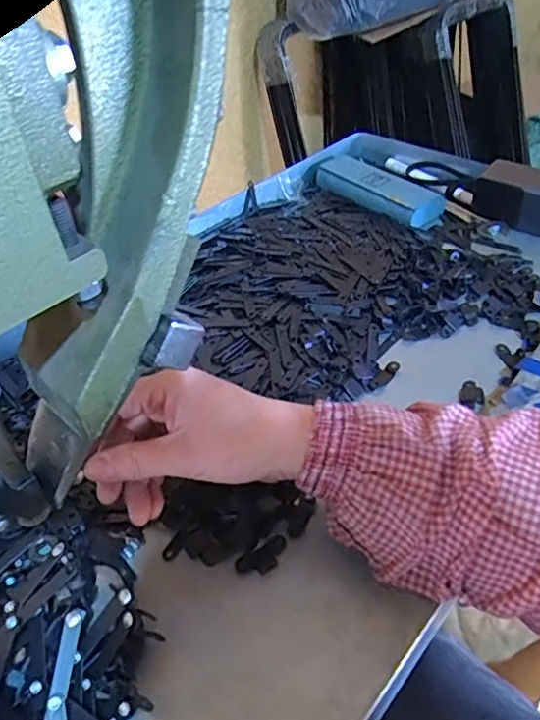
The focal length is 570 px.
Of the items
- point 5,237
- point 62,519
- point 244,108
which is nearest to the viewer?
point 5,237

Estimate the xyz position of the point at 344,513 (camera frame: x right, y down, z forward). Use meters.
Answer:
(0.042, 0.086, 0.334)

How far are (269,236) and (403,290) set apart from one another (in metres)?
0.156

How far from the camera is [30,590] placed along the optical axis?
347mm

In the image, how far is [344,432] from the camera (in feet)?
1.085

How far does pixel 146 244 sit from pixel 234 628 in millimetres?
236

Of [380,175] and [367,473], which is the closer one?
[367,473]

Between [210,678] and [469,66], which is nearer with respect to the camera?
[210,678]

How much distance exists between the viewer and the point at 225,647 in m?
0.336

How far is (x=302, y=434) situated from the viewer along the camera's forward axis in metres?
0.330

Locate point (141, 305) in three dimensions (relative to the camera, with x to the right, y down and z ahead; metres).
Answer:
(-0.049, -0.021, 0.220)

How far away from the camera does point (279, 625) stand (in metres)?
0.339

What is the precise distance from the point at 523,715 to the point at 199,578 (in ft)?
0.975

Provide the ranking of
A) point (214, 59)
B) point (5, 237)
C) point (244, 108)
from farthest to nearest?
point (244, 108) → point (214, 59) → point (5, 237)

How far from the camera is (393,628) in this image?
0.338 m

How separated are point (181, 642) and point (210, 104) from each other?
28.9 cm

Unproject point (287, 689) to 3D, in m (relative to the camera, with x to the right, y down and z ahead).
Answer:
(0.009, 0.171, 0.316)

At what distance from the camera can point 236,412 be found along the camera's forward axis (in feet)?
1.076

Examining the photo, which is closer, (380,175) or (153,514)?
(153,514)

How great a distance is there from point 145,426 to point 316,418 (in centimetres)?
10.6

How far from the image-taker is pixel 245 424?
0.324 meters

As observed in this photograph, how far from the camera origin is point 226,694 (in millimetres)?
319

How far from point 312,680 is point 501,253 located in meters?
0.439
